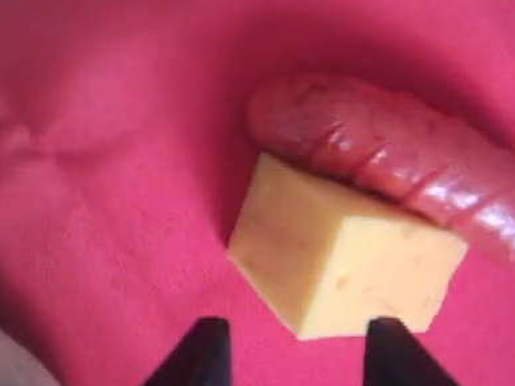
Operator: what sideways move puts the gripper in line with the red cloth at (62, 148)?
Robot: 64 mm to the left, approximately.
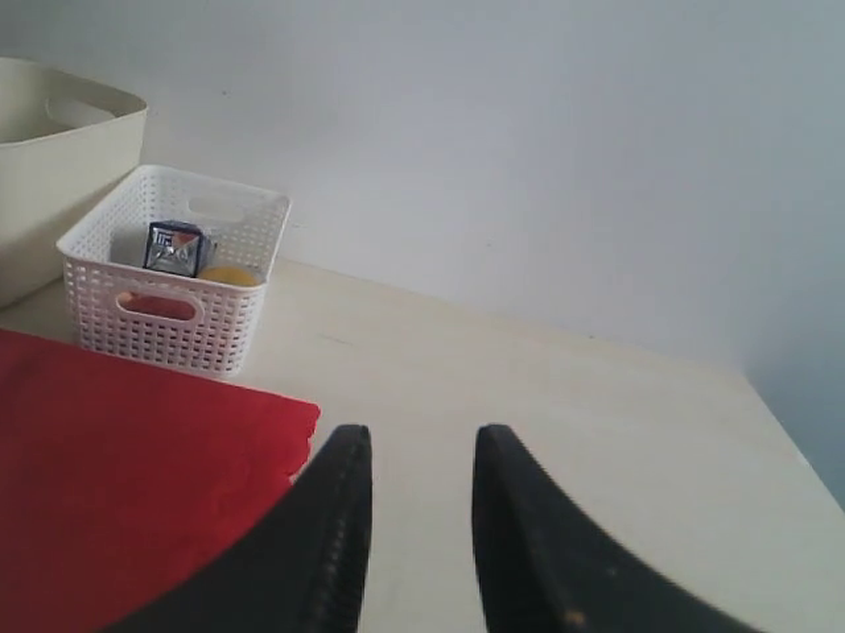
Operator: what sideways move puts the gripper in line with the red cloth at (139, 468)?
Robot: 173 mm to the left, approximately.
